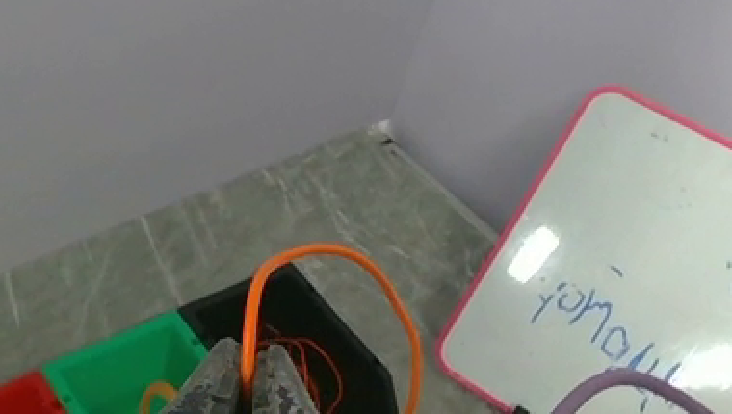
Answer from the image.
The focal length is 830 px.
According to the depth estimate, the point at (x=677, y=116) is 75.0 centimetres from the camera.
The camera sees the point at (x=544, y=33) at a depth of 90.0 centimetres.
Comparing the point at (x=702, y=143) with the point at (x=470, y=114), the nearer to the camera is the point at (x=702, y=143).
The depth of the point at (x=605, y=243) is 75.3 centimetres.
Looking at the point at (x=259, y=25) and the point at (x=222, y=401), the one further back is the point at (x=259, y=25).
